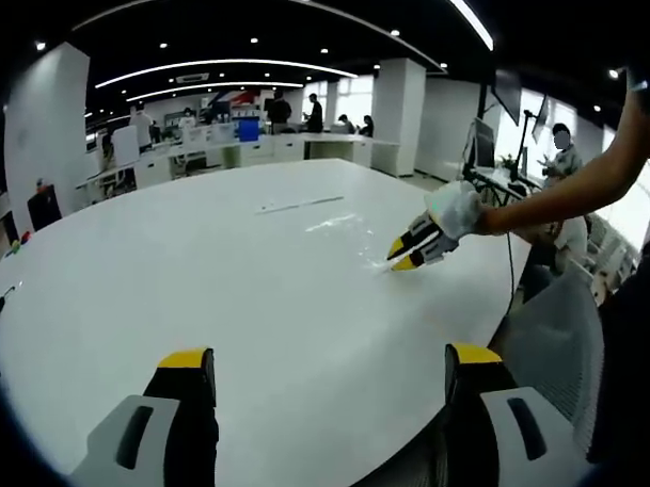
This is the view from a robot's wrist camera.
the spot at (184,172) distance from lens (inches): 140
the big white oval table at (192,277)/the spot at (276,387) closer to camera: spot at (276,387)
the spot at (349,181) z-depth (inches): 36
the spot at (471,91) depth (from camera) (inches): 128
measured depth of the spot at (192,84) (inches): 167
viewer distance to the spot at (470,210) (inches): 10
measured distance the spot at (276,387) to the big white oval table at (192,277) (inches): 10
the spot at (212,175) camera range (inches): 38
